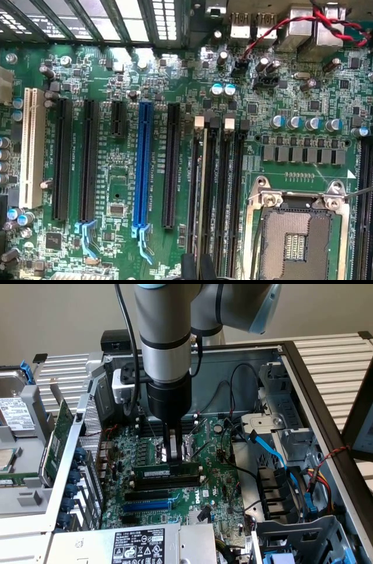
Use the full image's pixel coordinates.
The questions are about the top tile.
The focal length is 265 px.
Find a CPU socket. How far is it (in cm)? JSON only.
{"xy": [295, 242], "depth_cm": 19.5}
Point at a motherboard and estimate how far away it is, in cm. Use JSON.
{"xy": [117, 194], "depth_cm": 19.9}
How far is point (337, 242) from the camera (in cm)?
19.6
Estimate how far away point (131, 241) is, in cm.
19.9
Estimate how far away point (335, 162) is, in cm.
18.8
